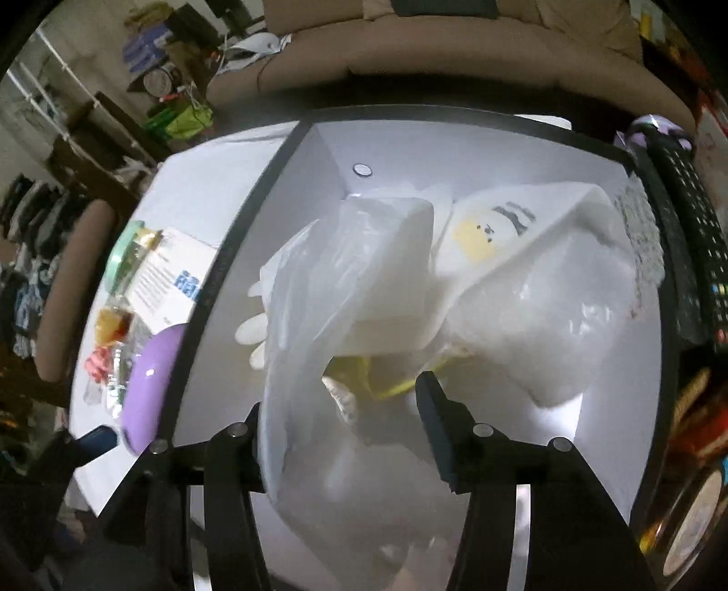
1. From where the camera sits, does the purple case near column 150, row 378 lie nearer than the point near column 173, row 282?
Yes
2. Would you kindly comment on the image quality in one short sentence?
The image is somewhat soft and hazy, with dark corners.
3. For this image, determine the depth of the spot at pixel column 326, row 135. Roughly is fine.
21cm
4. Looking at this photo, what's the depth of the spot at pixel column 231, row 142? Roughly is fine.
42cm
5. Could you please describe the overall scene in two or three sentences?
The camera looks down past a black gripper into an open, pale box or bin with dark edges, which holds translucent and white plastic bags. A white table with a purple rounded object and small packaged items is on the left, and the right side is cluttered. A brown sofa is in the background.
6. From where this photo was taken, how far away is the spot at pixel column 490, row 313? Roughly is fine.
17cm
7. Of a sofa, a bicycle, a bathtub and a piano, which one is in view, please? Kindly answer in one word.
Sofa
